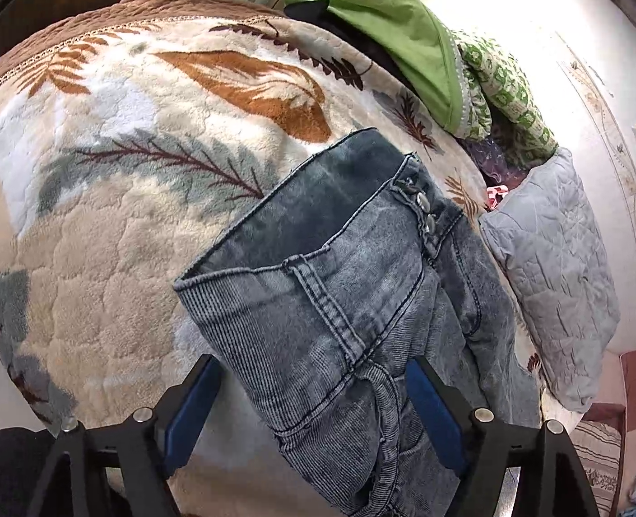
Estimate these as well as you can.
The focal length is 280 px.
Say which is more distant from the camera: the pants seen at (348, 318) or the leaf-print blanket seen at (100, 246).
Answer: the pants
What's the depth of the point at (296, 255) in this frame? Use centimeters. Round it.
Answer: 14 cm
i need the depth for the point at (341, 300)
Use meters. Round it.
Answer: 0.14 m
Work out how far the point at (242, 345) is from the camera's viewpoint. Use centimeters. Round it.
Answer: 9 cm
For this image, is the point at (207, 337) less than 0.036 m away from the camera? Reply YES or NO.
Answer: NO
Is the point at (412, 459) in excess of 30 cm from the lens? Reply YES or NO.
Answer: NO
